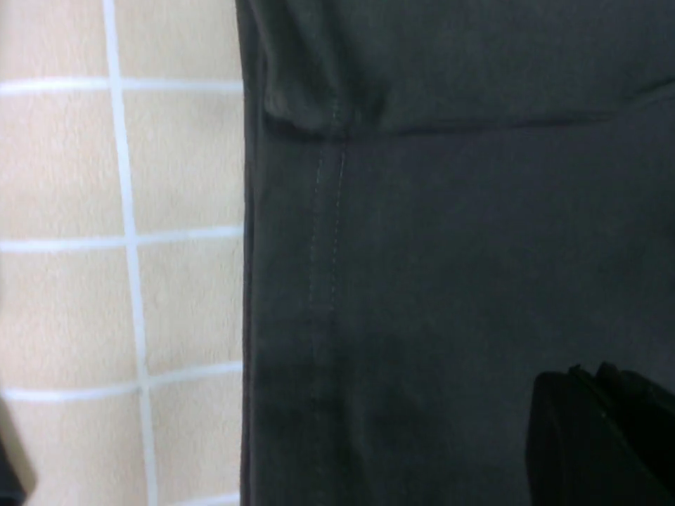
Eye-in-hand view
Q1. What distance is point (439, 250) from the camera at? Round it. Use a full sentence.
A1. From the lens, point (439, 250) is about 18 centimetres away.

Q2. What is the depth value of point (146, 335)? Round it. Use a full sentence.
A2. The camera is separated from point (146, 335) by 16 centimetres.

Q3. Please tell me the depth of point (380, 206) as seen from the camera. Round it. Use a full sentence.
A3. Relative to the camera, point (380, 206) sits at a depth of 17 centimetres.

Q4. How far does the camera sit from point (301, 380)? Round it. Use a full sentence.
A4. Relative to the camera, point (301, 380) sits at a depth of 17 centimetres.

Q5. please estimate depth for point (550, 457)
Round it. Use a full sentence.
A5. Point (550, 457) lies at roughly 10 centimetres from the camera.

